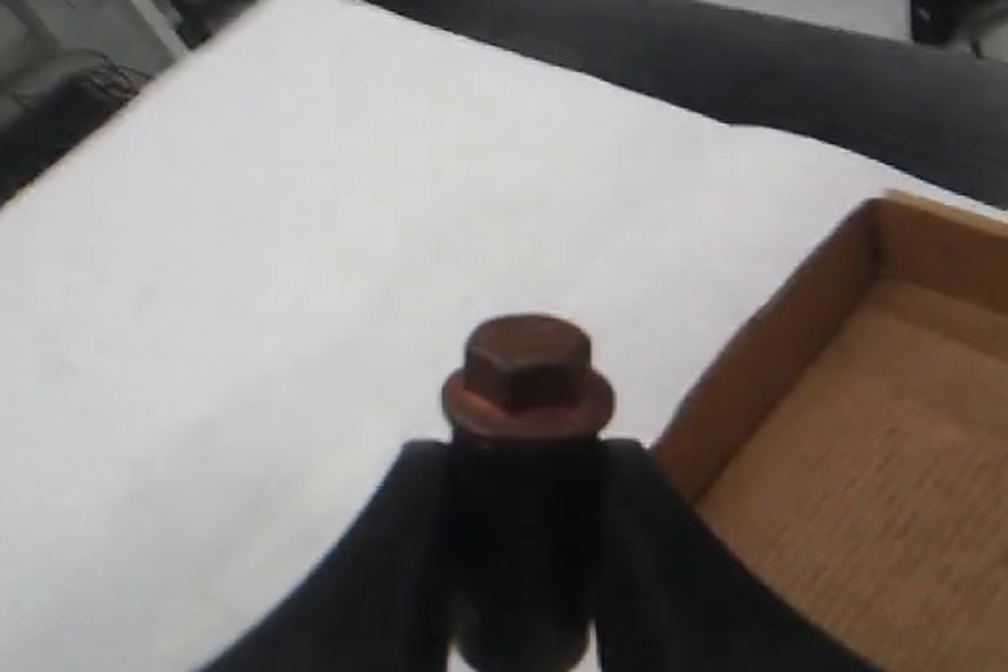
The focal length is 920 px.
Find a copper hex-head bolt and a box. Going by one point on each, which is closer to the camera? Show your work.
Copper hex-head bolt: at (526, 386), depth ~ 10.4 cm
Box: at (902, 443), depth ~ 30.2 cm
Comparison: 10.4 < 30.2
Closer: copper hex-head bolt
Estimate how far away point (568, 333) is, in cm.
11.0
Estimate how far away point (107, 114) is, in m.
1.80
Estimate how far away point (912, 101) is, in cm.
39.2
